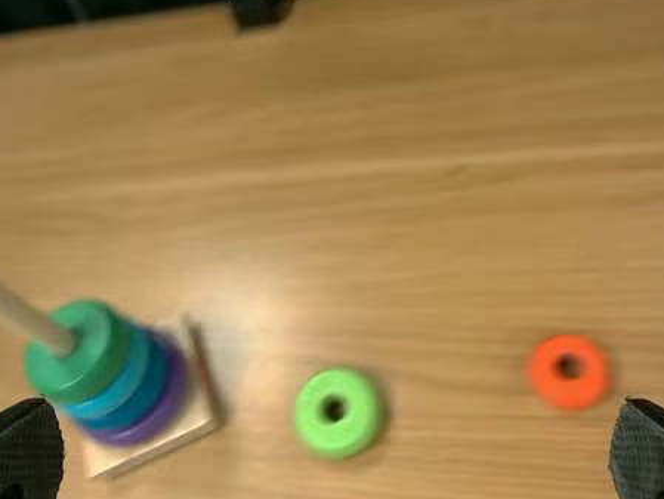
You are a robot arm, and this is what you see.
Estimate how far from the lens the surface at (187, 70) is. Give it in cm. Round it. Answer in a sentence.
Looking through the camera, the surface at (187, 70) is about 56 centimetres away.
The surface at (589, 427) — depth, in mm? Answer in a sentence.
Looking through the camera, the surface at (589, 427) is about 330 millimetres away.
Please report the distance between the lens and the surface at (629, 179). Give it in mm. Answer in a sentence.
Looking through the camera, the surface at (629, 179) is about 400 millimetres away.
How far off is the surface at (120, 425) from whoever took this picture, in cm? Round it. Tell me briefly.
The surface at (120, 425) is at a depth of 34 centimetres.
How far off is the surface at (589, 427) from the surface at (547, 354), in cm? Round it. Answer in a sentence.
The actual distance between the surface at (547, 354) and the surface at (589, 427) is close to 5 centimetres.
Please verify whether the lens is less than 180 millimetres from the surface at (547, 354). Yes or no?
No.
